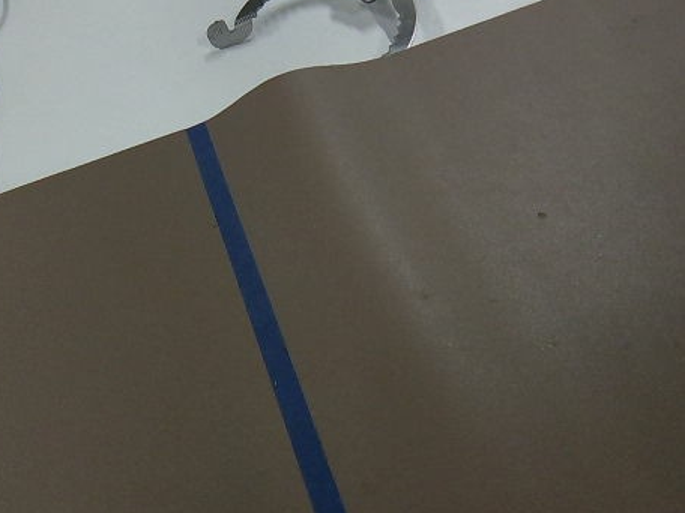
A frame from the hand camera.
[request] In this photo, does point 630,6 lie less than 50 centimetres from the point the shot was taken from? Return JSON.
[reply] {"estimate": true}
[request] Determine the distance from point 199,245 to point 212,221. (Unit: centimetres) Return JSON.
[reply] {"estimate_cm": 1.3}
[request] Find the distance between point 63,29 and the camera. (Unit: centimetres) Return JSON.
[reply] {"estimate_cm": 56.2}
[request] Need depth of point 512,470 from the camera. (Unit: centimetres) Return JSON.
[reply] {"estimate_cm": 23.7}
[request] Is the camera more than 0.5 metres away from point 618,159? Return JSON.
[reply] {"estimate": false}
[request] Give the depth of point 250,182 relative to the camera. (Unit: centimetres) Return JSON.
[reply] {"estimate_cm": 31.6}
